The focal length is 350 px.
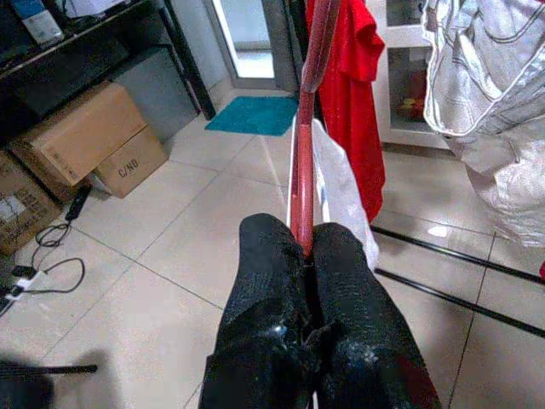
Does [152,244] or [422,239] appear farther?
[152,244]

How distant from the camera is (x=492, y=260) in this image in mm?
936

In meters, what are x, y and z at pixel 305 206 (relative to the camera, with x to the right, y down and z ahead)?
(0.008, 0.001, 0.084)

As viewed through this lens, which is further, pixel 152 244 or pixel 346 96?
pixel 152 244

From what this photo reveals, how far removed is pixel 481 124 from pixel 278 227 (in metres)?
0.499

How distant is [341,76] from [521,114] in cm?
27.5

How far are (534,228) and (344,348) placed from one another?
0.639 metres

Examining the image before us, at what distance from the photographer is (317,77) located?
0.322 feet

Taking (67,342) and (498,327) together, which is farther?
(67,342)

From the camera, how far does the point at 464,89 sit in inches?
23.12

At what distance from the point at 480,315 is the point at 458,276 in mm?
113

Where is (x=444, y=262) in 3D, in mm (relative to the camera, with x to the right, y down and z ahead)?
(484, 171, 972)

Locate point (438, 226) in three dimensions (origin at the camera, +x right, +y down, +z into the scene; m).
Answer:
(0.513, 0.077, 1.067)

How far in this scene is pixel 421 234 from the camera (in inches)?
41.78

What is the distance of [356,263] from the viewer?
76 mm

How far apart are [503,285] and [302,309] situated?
3.356 ft

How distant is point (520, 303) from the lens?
0.840m

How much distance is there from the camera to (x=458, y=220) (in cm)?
105.9

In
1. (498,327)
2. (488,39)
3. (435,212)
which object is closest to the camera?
(488,39)

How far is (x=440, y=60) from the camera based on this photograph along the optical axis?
582mm

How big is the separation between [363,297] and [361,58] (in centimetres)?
54.4

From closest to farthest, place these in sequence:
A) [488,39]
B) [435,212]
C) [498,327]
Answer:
[488,39]
[498,327]
[435,212]

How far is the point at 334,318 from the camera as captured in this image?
0.207 ft
